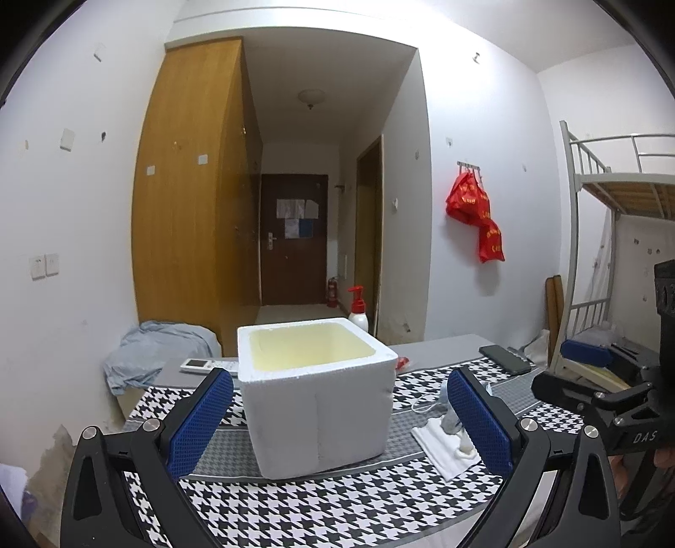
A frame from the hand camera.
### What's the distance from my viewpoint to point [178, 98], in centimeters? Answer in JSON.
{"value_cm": 105.6}

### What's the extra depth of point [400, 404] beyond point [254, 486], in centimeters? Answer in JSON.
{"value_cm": 19.7}

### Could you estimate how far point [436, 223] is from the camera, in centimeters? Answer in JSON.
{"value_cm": 147.1}

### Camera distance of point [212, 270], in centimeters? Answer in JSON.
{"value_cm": 136.1}

